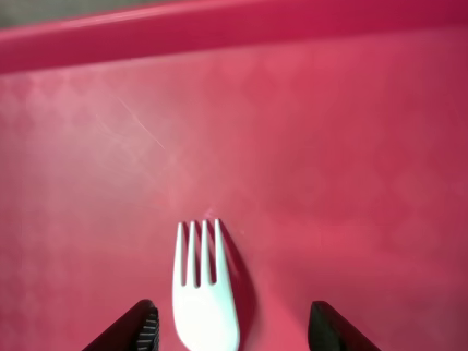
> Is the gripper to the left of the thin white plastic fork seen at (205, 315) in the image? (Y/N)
N
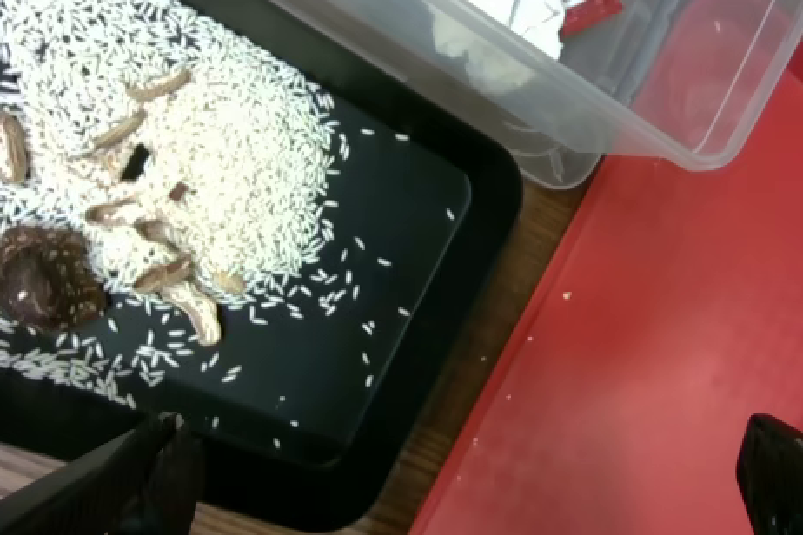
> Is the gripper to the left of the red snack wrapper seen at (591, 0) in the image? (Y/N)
Y
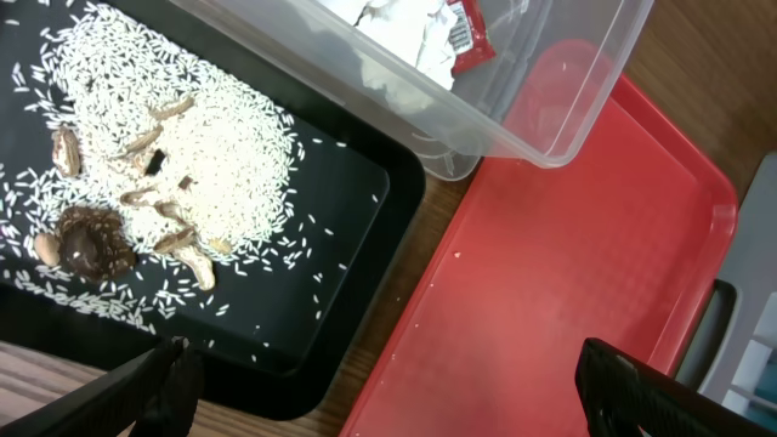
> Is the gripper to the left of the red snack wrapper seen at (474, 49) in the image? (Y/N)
Y
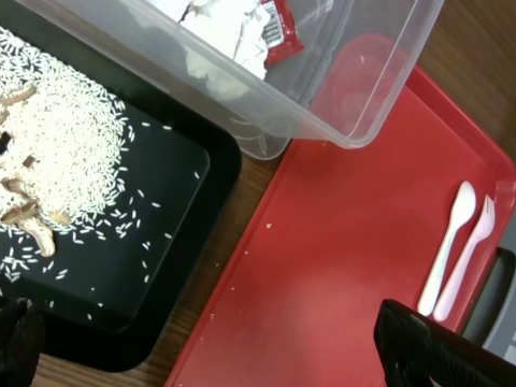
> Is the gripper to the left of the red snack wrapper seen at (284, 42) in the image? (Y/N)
Y
